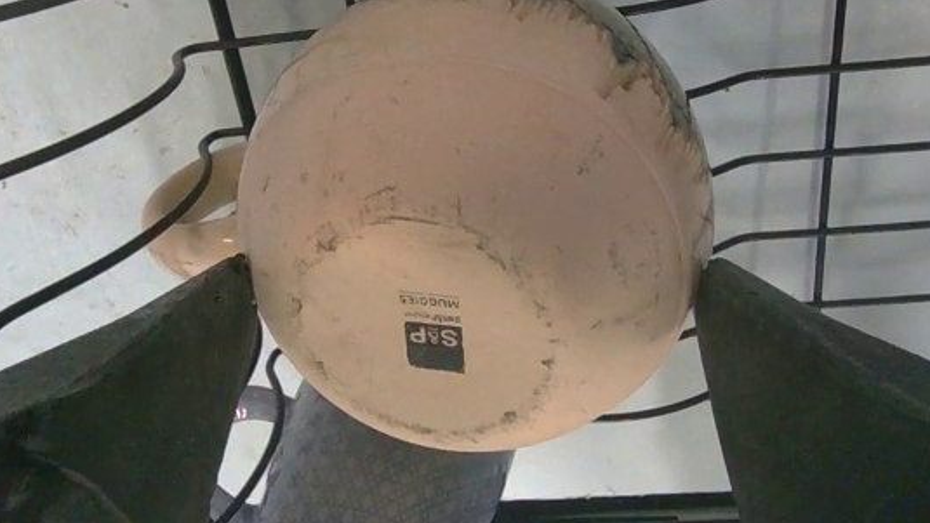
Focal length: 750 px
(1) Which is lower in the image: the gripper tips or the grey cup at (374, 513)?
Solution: the grey cup at (374, 513)
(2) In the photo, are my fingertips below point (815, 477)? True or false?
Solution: false
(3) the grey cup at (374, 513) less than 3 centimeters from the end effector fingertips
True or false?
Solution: false
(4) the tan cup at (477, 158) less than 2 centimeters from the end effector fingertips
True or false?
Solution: false
